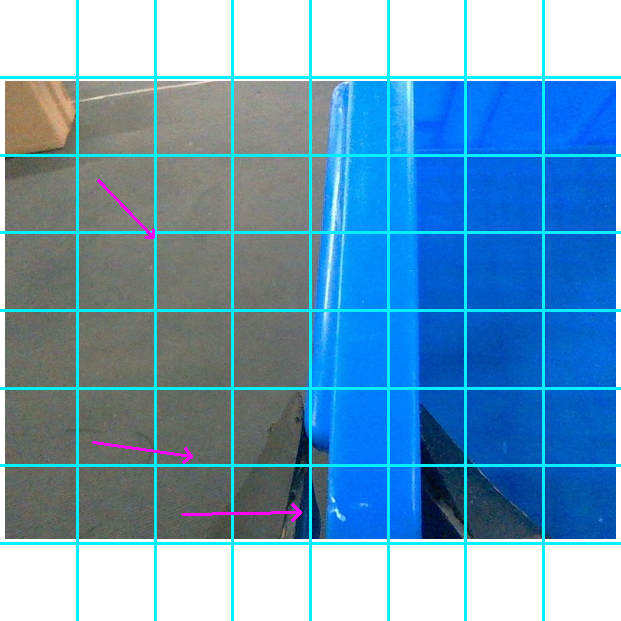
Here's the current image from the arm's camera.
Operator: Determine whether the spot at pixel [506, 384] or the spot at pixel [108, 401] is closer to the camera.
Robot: spot at pixel [506, 384]
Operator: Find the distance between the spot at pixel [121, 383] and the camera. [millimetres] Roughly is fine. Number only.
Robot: 410
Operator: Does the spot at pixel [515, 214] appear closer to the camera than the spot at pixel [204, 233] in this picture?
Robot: yes
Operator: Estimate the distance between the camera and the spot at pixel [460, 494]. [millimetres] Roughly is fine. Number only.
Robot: 67
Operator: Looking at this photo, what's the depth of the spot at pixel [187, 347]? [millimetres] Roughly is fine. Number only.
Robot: 441
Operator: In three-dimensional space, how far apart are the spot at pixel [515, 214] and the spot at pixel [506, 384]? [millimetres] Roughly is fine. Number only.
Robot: 115
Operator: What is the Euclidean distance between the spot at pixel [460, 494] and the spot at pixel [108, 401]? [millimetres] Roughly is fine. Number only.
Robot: 412
